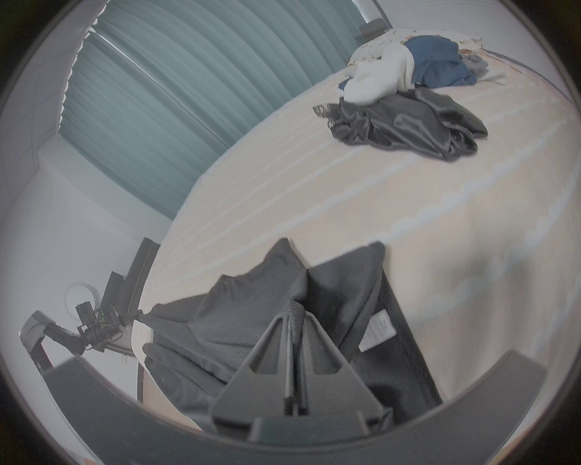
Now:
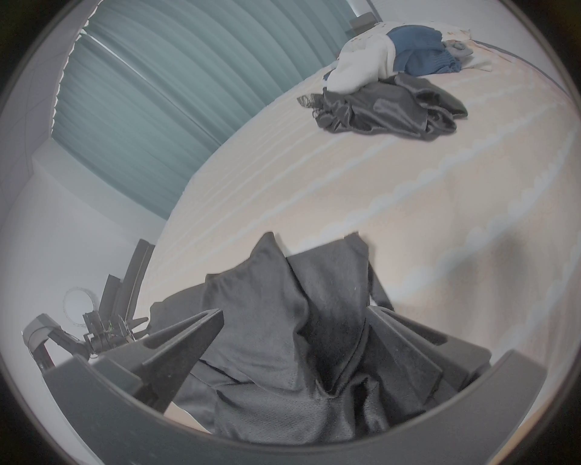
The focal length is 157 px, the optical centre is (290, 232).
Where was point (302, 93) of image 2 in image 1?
[316, 101]
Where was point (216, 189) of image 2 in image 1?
[224, 194]
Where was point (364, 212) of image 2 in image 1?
[385, 235]
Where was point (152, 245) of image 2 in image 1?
[157, 244]
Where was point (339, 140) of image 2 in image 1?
[356, 154]
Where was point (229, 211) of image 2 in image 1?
[239, 219]
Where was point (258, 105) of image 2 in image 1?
[266, 109]
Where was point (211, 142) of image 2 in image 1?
[218, 144]
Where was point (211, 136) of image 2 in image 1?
[218, 138]
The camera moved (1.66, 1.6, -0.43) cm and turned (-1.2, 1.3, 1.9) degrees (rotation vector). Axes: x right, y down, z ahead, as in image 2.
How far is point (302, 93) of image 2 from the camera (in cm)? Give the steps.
Match in image 1: (316, 101)
Lens distortion: too large to triangulate
Estimated depth: about 53.4 cm
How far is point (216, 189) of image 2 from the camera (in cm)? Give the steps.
Match in image 1: (224, 194)
Lens distortion: too large to triangulate
Estimated depth: about 48.4 cm
